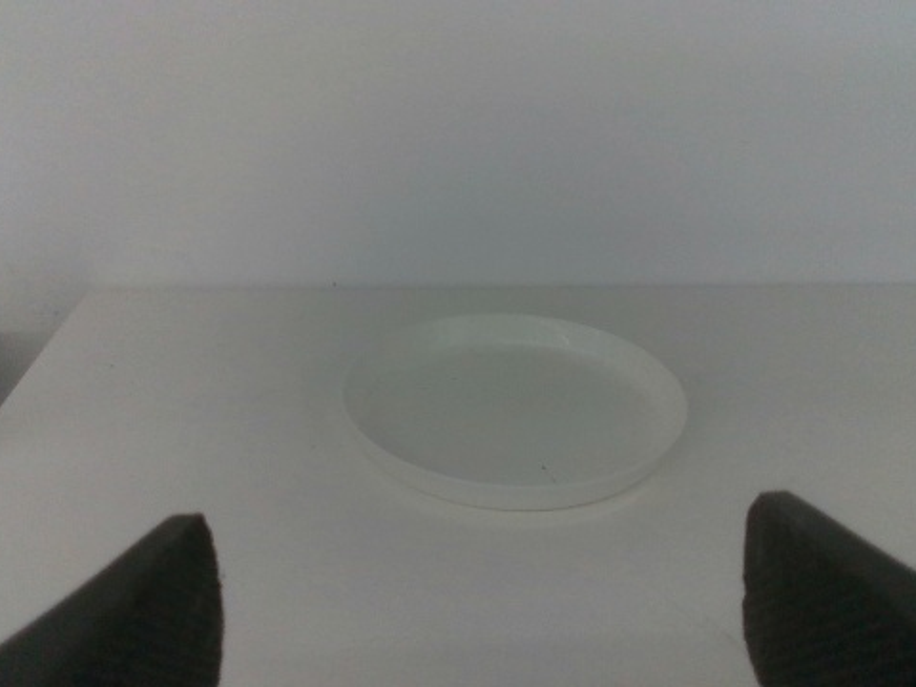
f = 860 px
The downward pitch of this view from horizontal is 26°.
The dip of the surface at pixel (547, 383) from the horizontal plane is 1°.
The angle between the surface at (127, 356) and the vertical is 90°.
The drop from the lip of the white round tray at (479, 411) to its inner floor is 1.6 centimeters.
